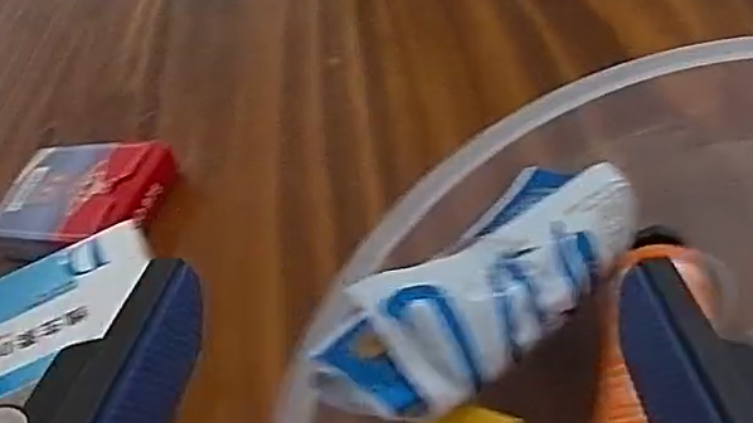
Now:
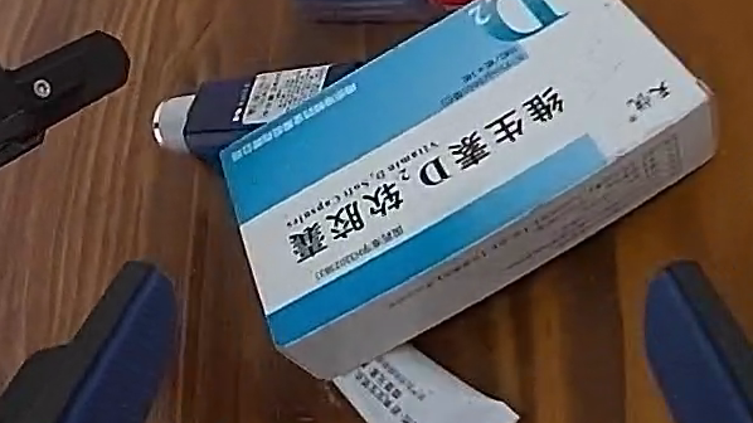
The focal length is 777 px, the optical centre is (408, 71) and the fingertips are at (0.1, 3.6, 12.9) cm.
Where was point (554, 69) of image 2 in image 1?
[88, 295]
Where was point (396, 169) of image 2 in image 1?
out of view
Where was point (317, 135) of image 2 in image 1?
out of view
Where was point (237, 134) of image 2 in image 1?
out of view
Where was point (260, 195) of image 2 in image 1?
out of view
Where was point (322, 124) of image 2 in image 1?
out of view
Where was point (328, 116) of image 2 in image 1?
out of view
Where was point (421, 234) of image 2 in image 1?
out of view
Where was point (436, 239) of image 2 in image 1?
out of view
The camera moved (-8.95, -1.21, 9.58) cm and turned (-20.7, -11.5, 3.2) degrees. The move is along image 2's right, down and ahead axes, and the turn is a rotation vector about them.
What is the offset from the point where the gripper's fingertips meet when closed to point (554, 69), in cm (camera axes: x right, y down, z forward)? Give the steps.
Same point in image 1: (88, 295)
Lens distortion: too large to triangulate
Depth: about 17.8 cm
Right of the camera = (x - centre x) * depth / focal length = (554 - 408) * 17.8 / 777 = 3.3 cm
Down from the camera = (y - centre y) * depth / focal length = (69 - 71) * 17.8 / 777 = 0.0 cm
Offset = (right, down, depth) - fingertips = (3.3, 0.0, 17.8) - (0.1, 3.6, 12.9) = (3.2, -3.6, 4.9) cm
Between the fingers? no
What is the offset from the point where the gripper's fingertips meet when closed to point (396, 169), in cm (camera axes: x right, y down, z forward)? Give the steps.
Same point in image 1: out of view, so can't triangulate
Depth: about 17.6 cm
Right of the camera = (x - centre x) * depth / focal length = (396 - 408) * 17.6 / 777 = -0.3 cm
Down from the camera = (y - centre y) * depth / focal length = (169 - 71) * 17.6 / 777 = 2.2 cm
Offset = (right, down, depth) - fingertips = (-0.3, 2.2, 17.6) - (0.1, 3.6, 12.9) = (-0.4, -1.4, 4.7) cm
Between the fingers? no
